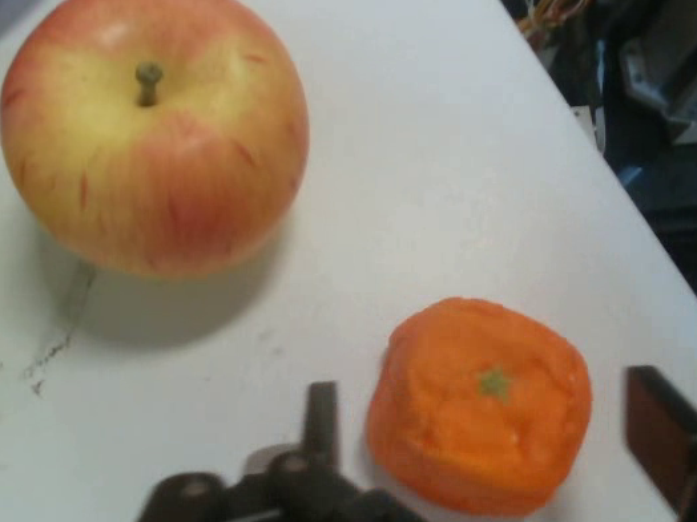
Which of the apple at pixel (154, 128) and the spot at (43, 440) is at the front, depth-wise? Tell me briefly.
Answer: Should be the apple at pixel (154, 128).
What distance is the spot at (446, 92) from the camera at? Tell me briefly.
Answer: Close to 0.277m.
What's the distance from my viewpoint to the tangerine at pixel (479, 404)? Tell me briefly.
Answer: About 0.202m from the camera.
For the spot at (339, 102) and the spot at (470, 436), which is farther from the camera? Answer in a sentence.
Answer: The spot at (339, 102) sits farther back.
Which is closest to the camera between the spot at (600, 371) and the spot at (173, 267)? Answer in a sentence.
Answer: The spot at (173, 267) is nearer the lens.
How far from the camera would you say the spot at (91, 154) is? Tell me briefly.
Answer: 0.180m or so.
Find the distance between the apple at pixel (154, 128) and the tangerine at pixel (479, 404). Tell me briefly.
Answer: ~0.103m
